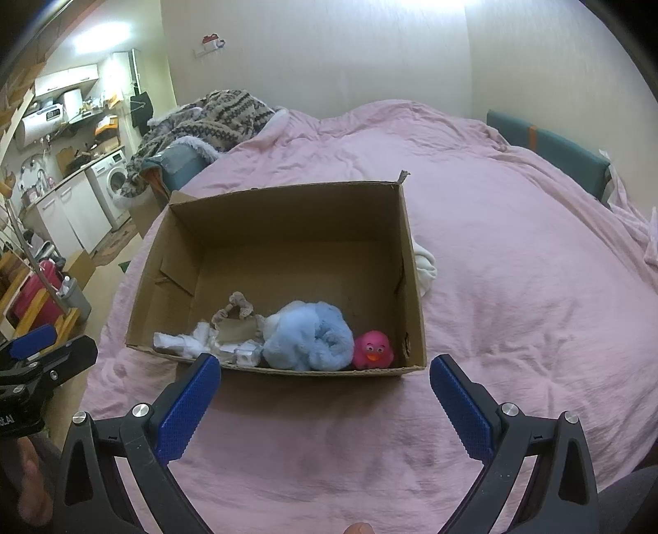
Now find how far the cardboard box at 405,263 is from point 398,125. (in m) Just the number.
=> 1.283
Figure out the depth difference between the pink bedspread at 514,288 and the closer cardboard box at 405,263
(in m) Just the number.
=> 0.072
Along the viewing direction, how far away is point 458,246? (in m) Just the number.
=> 0.383
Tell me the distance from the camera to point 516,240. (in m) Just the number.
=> 0.381
